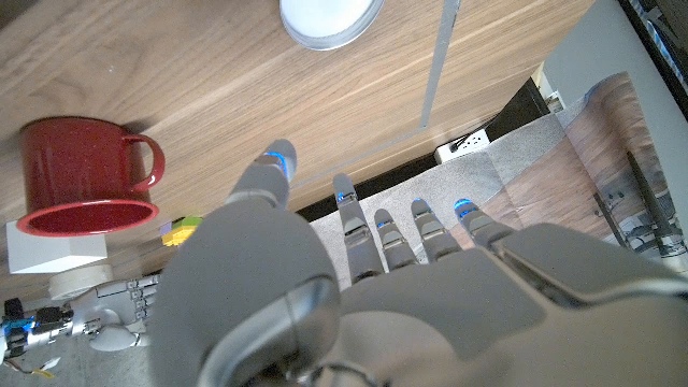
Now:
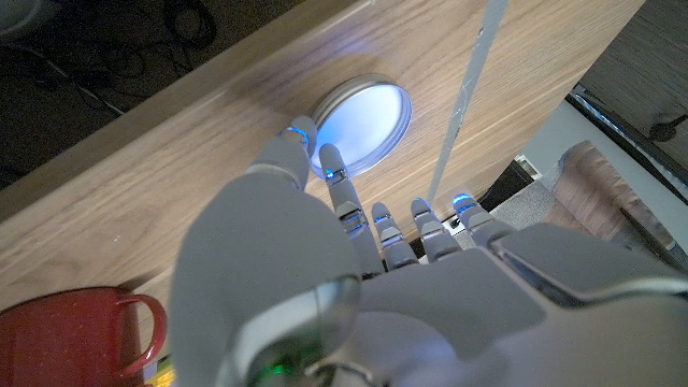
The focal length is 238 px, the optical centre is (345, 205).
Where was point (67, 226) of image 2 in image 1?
[64, 41]
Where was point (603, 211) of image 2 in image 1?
[611, 154]
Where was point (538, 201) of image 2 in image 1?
[546, 135]
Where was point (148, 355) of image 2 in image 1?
[152, 180]
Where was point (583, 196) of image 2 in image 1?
[596, 136]
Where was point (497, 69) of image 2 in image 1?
out of view
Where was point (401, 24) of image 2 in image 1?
out of view
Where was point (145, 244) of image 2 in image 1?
[138, 83]
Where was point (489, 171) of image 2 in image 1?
[498, 89]
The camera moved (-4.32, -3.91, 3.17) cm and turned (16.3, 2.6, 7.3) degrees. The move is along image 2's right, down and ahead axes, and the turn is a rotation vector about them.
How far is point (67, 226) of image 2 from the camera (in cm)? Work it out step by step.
Match in image 1: (64, 41)
Lens distortion: small, but non-square pixels can throw off triangulation
Depth by eye: about 13.5 cm
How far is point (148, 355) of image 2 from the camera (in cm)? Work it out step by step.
Match in image 1: (152, 180)
Lens distortion: small, but non-square pixels can throw off triangulation
Depth by eye: about 18.1 cm
